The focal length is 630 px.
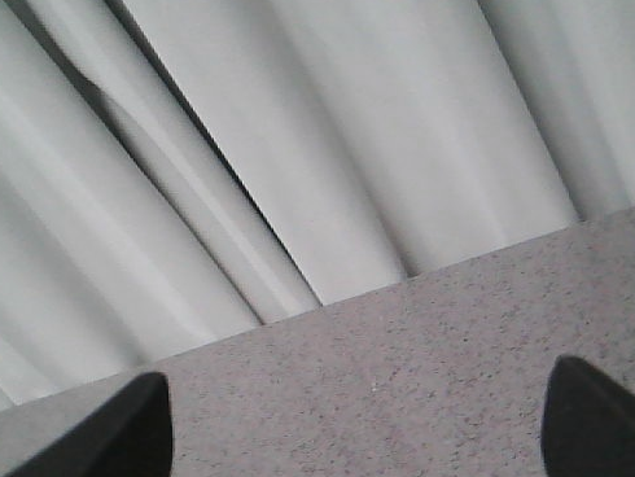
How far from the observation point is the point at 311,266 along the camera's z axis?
24.57 inches

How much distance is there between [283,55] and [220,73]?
2.13 inches

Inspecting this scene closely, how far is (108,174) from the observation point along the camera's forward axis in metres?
0.626

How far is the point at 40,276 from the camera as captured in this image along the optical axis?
2.354 feet

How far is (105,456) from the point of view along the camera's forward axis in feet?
0.287

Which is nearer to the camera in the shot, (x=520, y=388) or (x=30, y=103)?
(x=520, y=388)

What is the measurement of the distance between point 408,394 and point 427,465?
71mm

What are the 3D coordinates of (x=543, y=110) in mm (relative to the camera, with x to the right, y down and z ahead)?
(188, -106, 519)

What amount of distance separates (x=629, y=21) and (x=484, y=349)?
26.3cm

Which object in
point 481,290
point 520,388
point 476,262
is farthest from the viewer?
point 476,262

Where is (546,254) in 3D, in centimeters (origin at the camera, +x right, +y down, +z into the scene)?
(19.4, 1.4, 52.7)

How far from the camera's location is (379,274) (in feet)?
2.017

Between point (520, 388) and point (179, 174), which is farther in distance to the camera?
point (179, 174)

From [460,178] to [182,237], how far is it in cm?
28.6

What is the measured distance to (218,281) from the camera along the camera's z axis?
0.672 m

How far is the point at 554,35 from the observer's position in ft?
1.578

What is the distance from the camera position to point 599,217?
53.4cm

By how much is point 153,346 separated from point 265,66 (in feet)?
1.221

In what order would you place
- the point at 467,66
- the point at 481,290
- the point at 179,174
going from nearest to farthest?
the point at 467,66 → the point at 481,290 → the point at 179,174

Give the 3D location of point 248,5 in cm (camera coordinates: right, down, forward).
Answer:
(-5.6, -18.9, 52.3)

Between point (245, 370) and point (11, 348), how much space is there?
327mm

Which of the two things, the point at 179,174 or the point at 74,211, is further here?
the point at 74,211

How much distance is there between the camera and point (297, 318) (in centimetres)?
65.5
